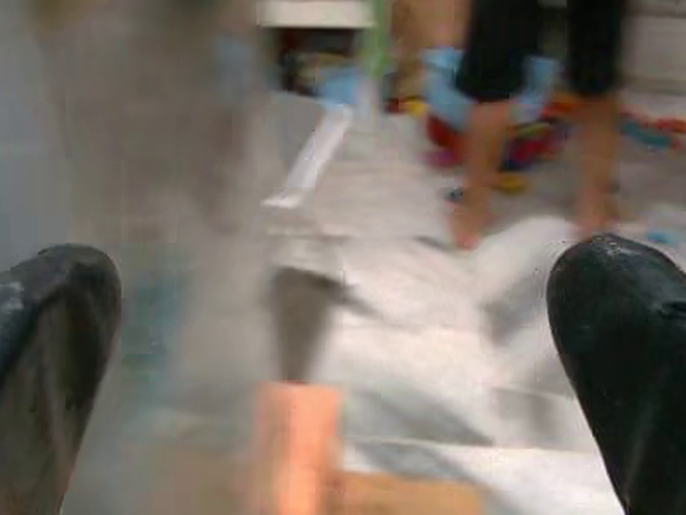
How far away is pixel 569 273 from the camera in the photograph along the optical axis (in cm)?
10.2

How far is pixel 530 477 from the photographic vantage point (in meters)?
1.060

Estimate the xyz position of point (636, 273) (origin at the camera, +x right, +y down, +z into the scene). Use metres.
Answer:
(0.035, 0.002, 0.088)

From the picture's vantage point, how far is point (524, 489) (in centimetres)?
104.3

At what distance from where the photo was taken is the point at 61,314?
76 mm

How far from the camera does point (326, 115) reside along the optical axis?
110.9cm

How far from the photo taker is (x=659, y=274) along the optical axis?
0.281 ft

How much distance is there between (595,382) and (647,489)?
0.051 ft

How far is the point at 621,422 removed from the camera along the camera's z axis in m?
0.086

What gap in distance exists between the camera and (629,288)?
0.086 m

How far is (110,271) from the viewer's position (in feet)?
0.319

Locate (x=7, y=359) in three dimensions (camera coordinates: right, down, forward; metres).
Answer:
(-0.032, 0.010, 0.065)

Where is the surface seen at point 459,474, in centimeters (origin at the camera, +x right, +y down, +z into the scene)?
(17.1, 32.0, 105.9)
